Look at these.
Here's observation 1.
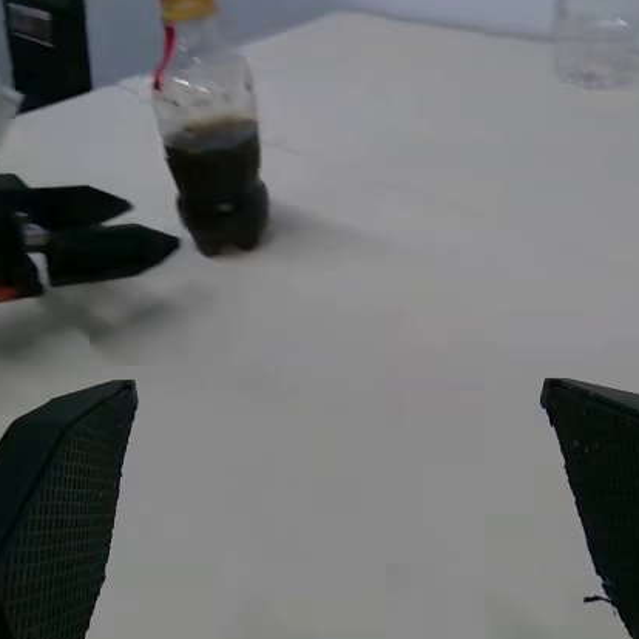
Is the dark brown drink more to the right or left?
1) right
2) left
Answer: 2
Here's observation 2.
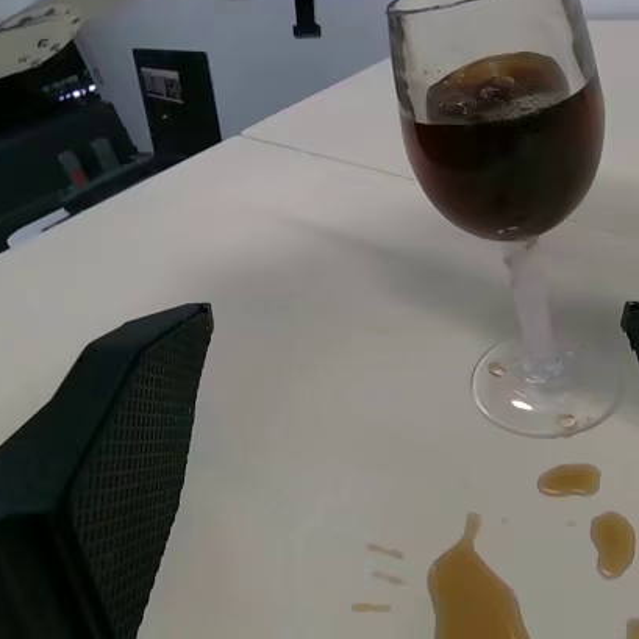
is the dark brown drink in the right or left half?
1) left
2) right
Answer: 2
